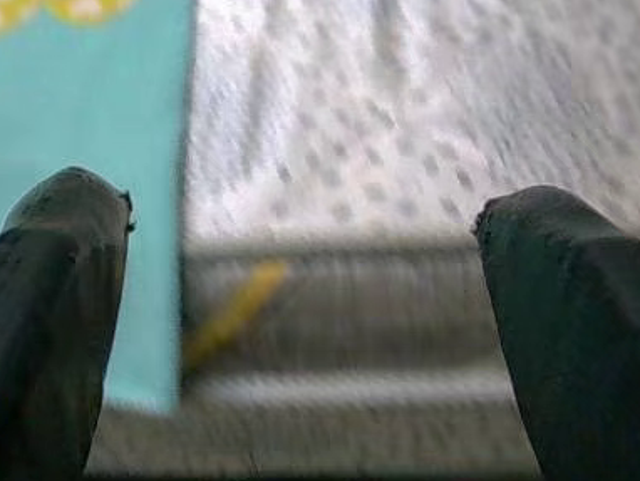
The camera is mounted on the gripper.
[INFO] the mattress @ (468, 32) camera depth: 0.341 metres
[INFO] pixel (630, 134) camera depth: 0.298 metres
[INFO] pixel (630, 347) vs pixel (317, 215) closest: Pixel (630, 347)
